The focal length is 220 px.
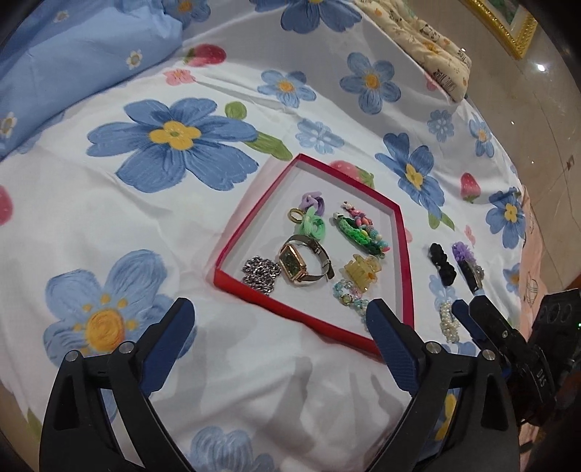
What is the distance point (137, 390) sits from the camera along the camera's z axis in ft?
0.151

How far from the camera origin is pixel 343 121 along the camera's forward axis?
509mm

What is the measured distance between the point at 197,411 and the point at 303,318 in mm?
113

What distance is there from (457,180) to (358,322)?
0.698m

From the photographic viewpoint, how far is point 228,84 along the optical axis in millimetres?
428

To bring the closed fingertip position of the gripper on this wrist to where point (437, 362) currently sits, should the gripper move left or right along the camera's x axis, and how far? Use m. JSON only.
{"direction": "right", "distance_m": 0.056}

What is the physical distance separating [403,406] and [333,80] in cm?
65.1

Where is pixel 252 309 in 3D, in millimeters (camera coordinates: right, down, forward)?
(-21, 55, 167)

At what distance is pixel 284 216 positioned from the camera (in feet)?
0.952

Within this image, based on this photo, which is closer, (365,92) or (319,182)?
(319,182)

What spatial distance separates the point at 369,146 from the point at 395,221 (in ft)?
0.870

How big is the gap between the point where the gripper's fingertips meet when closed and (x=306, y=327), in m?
0.069

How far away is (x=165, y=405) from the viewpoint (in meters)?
0.090

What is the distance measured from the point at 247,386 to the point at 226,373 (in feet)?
0.050

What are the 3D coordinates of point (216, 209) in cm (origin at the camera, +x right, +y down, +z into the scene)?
(-7.3, -3.4, 25.1)

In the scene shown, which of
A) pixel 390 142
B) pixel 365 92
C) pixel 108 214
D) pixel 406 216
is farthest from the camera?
pixel 390 142

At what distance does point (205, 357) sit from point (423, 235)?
457mm

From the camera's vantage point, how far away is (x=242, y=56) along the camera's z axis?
0.438m

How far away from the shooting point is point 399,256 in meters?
0.301

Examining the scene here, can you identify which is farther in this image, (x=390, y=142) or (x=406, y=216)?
(x=390, y=142)

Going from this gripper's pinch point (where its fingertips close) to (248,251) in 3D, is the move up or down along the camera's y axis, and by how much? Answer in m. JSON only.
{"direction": "up", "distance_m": 0.022}

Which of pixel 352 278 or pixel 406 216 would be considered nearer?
pixel 352 278

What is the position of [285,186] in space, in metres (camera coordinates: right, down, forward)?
(0.009, -0.080, 0.333)

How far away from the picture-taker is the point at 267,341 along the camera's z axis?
5.74 inches

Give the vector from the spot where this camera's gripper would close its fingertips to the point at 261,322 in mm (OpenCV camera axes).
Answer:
(-13, 27, 28)

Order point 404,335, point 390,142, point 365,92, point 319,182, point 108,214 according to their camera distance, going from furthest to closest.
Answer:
1. point 390,142
2. point 365,92
3. point 319,182
4. point 108,214
5. point 404,335

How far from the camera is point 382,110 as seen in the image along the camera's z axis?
49.4 centimetres
